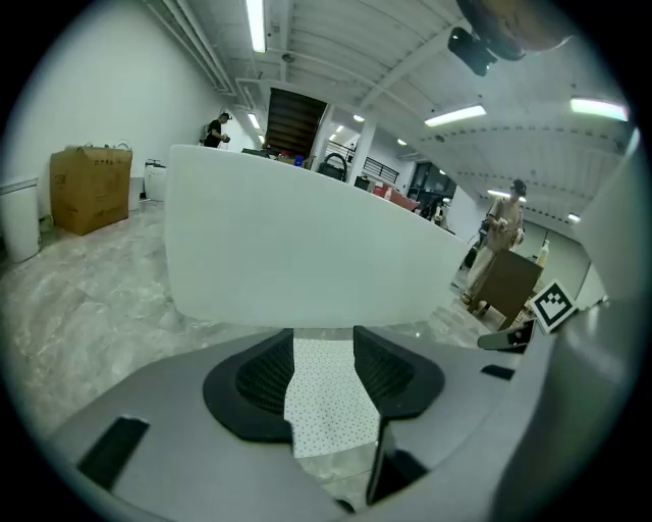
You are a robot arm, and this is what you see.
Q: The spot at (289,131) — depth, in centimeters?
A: roughly 333.6 cm
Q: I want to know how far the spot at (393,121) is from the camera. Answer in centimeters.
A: roughly 272.0 cm
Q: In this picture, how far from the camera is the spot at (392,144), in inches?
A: roughly 195.6 in
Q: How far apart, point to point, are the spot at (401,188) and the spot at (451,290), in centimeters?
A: roughly 583.4 cm
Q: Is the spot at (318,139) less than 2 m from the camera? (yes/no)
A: no
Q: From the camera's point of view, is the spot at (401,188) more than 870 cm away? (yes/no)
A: no
